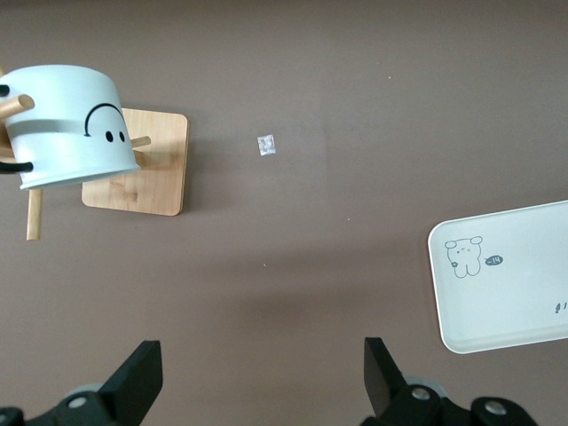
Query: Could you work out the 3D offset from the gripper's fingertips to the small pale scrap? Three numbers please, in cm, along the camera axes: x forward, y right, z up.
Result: (37.8, -2.0, 17.3)
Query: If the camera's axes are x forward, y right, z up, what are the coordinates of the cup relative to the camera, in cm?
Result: (26.6, -16.7, 6.0)
